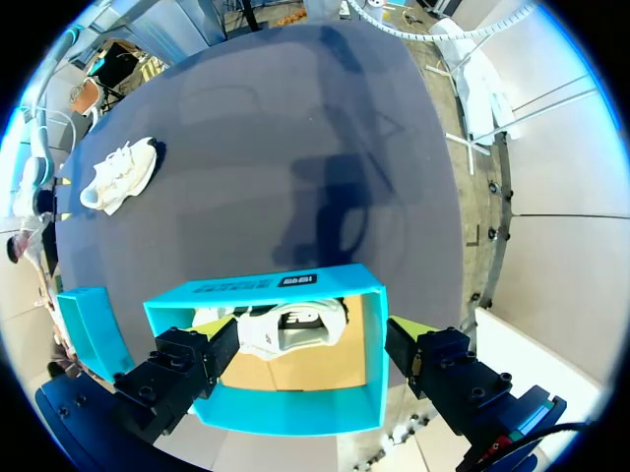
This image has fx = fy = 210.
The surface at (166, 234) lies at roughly three hundred eighty-two millimetres from the camera.
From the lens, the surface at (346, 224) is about three hundred sixty-eight millimetres away.
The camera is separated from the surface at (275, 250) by three hundred seventy-six millimetres.
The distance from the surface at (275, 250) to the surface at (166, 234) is two hundred sixty millimetres.
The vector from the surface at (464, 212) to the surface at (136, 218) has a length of one thousand five hundred ninety millimetres.
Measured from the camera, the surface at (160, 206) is three hundred seventy-nine millimetres away.
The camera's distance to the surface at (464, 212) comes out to one thousand eighty-four millimetres.
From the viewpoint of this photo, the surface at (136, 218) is three hundred eighty-four millimetres away.
